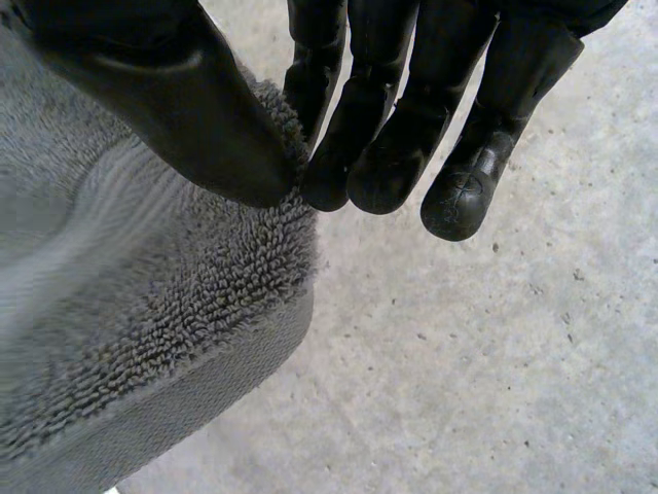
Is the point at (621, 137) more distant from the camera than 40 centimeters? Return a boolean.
True
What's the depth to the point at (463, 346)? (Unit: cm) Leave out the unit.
51.6
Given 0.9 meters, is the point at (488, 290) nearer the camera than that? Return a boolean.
True
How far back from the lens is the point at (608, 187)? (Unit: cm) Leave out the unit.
51.1
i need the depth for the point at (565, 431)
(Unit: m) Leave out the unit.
0.491
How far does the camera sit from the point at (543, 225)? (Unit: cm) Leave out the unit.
51.9
